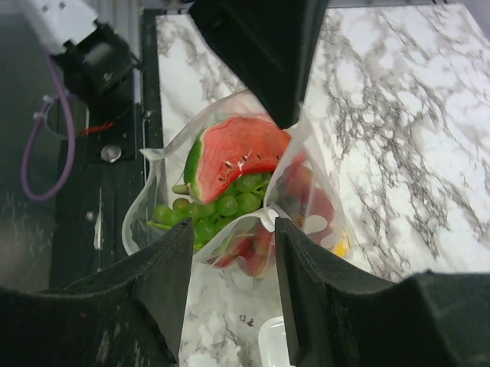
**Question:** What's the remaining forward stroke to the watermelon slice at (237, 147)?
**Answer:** Something like 117 mm.

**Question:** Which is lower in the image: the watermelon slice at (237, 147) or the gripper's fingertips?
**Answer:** In the image, the gripper's fingertips appear lower than the watermelon slice at (237, 147).

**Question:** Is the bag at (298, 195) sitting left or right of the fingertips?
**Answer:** right

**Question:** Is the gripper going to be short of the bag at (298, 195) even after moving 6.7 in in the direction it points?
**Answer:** no

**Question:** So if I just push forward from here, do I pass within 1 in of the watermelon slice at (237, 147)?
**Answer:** no

